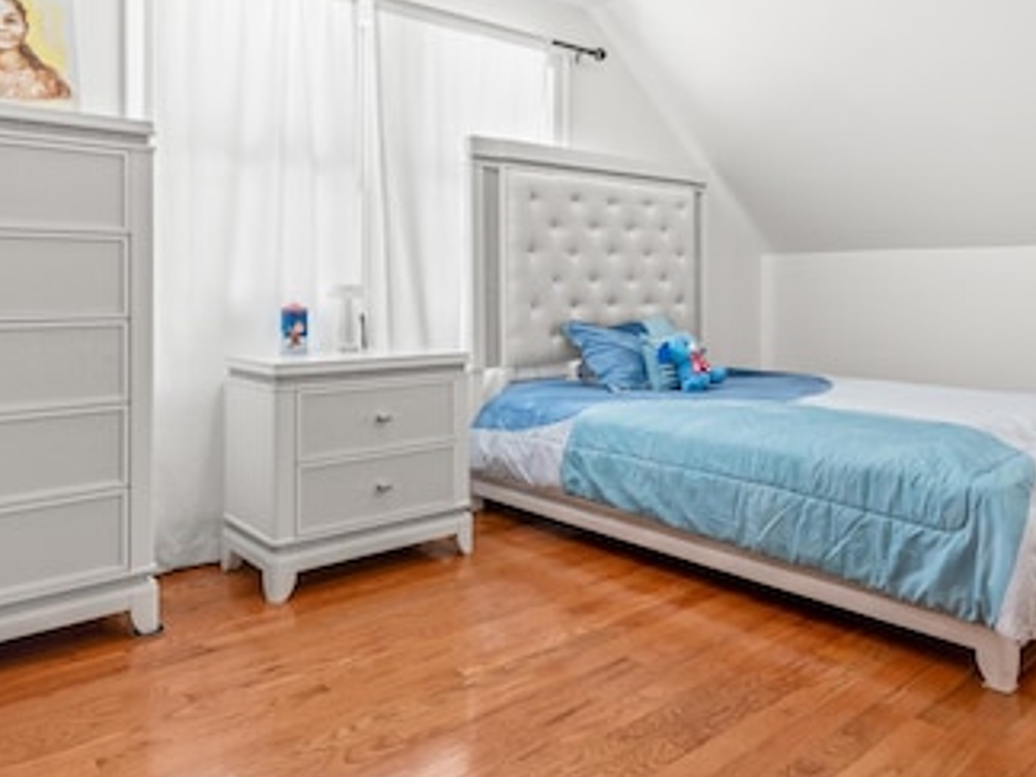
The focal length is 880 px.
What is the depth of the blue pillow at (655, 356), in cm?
374.8
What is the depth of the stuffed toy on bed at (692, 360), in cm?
375.8
